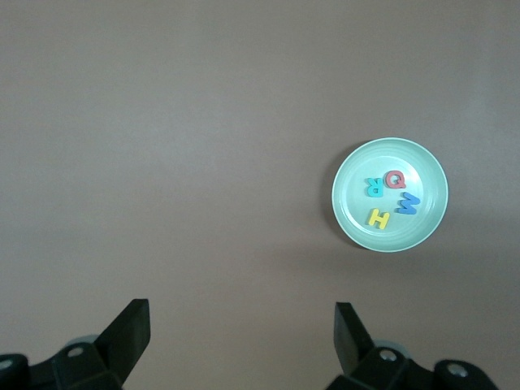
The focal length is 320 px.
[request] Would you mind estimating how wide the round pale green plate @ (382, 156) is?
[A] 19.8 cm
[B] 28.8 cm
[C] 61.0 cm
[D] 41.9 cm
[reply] A
